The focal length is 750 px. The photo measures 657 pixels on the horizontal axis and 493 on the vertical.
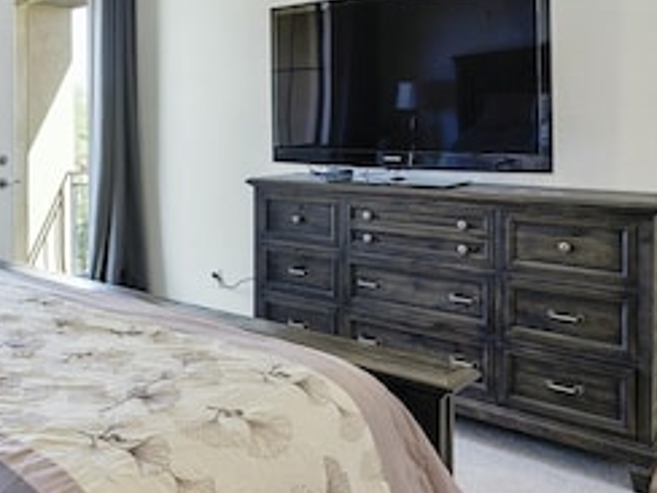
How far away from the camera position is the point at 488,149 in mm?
3242

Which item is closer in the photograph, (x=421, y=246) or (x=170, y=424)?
(x=170, y=424)

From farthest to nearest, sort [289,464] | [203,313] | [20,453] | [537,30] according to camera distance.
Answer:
[537,30], [203,313], [289,464], [20,453]

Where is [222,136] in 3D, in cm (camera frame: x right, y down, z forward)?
(-64, -66, 436)

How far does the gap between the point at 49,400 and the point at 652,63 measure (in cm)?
273

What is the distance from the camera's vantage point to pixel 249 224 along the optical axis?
4.30 metres

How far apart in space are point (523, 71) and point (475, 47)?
8.7 inches

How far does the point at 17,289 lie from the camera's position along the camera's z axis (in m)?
2.02

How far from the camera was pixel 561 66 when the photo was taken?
132 inches

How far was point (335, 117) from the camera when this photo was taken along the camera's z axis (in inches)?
142

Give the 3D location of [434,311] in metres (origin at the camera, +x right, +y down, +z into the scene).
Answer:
(0.38, 0.23, 3.21)

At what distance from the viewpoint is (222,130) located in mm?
4349

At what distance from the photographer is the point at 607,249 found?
114 inches

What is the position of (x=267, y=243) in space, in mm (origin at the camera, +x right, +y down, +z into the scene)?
(-308, -23, 3611)

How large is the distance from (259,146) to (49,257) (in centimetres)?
224

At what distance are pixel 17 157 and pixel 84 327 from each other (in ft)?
9.23

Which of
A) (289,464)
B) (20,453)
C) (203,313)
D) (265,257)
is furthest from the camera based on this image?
(265,257)

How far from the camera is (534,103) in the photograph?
311cm

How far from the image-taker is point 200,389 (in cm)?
138

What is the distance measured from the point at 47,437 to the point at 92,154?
142 inches

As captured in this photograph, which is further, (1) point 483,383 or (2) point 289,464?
(1) point 483,383

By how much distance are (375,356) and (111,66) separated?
324 cm
